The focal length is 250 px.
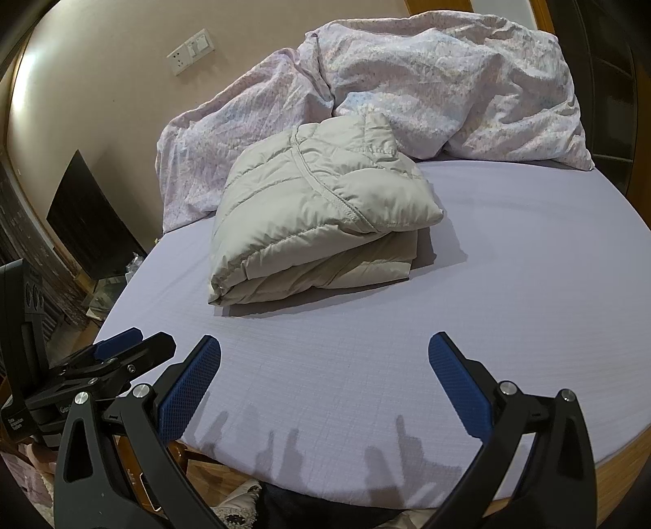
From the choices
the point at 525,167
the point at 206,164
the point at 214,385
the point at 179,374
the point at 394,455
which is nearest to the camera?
the point at 179,374

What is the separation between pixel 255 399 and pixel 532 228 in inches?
15.60

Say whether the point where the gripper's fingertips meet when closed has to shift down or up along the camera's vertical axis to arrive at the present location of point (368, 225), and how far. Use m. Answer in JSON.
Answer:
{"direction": "up", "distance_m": 0.074}

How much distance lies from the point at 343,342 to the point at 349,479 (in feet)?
0.439

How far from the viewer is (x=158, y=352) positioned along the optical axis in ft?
0.418

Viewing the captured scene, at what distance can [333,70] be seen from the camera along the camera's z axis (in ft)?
1.350

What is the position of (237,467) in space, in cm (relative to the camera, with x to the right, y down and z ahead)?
(-8.3, 19.1, 16.7)

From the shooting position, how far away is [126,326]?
0.389 m

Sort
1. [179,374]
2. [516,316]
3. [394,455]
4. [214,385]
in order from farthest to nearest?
[214,385]
[516,316]
[394,455]
[179,374]

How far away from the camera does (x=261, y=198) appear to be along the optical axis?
0.923 feet

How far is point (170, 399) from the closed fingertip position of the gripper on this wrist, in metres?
0.085

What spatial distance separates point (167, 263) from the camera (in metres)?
0.509

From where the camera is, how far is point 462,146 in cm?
40.0

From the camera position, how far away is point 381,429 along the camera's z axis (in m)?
0.168

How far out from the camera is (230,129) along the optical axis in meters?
0.499

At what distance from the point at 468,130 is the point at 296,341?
473 millimetres

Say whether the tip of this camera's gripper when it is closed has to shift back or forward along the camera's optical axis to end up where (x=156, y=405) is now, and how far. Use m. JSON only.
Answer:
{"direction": "back", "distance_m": 0.071}

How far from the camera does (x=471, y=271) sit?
24.7 centimetres

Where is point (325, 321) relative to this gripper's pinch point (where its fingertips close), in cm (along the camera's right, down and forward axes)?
(-0.1, 2.5, 13.8)

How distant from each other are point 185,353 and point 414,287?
0.307 metres

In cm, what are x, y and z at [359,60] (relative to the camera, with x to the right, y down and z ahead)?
(6.6, -40.2, 37.3)

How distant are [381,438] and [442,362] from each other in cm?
11.9

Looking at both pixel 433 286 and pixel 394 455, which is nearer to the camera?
pixel 394 455

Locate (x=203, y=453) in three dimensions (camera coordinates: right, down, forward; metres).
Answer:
(-0.126, 0.197, 0.181)

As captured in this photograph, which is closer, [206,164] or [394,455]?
[394,455]

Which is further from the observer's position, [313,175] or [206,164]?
[206,164]

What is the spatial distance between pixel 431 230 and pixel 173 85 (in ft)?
2.791
